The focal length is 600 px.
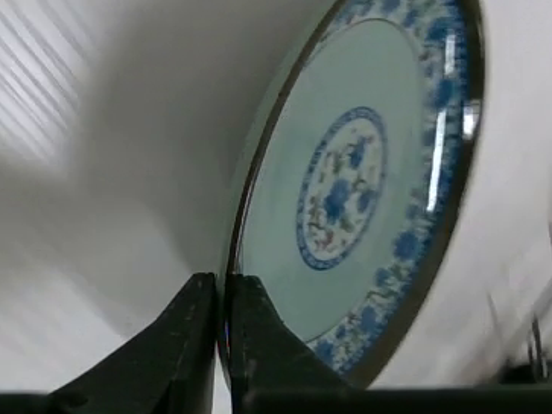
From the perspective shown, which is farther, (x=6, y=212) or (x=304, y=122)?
(x=304, y=122)

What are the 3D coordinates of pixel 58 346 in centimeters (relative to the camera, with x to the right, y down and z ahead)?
(-5.8, 3.7, 15.5)

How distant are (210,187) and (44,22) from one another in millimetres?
65

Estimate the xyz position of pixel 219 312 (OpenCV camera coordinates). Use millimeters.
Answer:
(-13, 24, 134)

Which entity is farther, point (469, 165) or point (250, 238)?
point (469, 165)

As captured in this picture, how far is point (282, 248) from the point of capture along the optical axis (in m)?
0.171

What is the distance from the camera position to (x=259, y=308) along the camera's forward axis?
115 mm

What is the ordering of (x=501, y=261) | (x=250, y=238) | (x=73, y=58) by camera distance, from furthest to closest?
(x=501, y=261), (x=250, y=238), (x=73, y=58)

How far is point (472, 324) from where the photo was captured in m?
0.337

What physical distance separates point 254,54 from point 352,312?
4.02 inches

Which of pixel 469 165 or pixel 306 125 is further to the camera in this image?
pixel 469 165

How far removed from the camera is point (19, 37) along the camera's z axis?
0.400 ft

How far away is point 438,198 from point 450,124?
0.099ft

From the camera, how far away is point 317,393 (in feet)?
0.112

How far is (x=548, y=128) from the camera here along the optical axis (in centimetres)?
31.1

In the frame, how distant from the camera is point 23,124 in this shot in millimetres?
129

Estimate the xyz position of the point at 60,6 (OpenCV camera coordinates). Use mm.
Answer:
(-46, -43, 126)

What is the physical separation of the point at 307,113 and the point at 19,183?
74 millimetres

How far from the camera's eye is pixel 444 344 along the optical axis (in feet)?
1.055

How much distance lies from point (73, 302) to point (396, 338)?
13.1cm

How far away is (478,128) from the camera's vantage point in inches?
9.05

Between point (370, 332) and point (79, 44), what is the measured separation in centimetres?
14.9

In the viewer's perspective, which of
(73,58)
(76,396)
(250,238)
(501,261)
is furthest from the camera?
(501,261)
